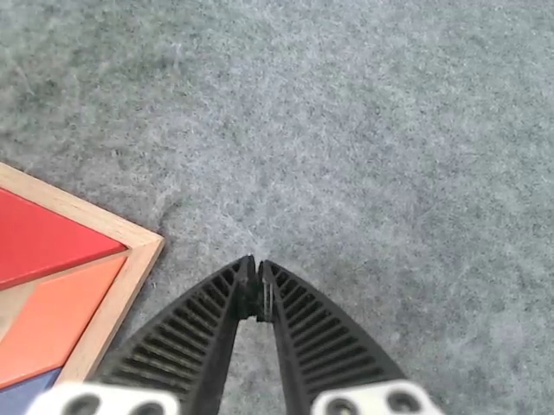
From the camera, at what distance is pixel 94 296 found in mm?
166

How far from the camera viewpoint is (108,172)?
18.9cm

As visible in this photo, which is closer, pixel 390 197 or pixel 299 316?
pixel 299 316

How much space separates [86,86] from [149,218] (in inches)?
3.13

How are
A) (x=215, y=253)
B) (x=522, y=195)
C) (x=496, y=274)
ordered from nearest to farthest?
1. (x=215, y=253)
2. (x=496, y=274)
3. (x=522, y=195)

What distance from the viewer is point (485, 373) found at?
0.618 feet

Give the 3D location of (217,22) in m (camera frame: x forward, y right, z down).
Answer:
(0.230, -0.040, -0.109)

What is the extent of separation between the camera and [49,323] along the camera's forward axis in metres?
0.16

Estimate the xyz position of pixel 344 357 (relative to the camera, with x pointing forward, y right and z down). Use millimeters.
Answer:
(89, 13, 34)

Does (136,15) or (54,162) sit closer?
(54,162)

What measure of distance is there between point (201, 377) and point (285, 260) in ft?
0.35

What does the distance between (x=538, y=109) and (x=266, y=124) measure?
17.9 cm

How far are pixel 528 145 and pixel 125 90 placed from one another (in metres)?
0.24

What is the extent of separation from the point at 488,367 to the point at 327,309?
0.434ft

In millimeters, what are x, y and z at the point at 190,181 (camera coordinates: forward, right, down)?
(195, -48, -13)

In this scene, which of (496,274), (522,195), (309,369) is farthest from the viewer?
(522,195)

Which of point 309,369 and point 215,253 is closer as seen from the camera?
point 309,369

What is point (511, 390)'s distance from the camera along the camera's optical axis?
18.8 cm

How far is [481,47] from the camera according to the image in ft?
0.86

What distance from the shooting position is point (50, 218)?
0.17 m

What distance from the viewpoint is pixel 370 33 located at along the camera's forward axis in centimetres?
24.8

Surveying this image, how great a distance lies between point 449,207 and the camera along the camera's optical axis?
0.22 m

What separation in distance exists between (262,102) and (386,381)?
0.556ft
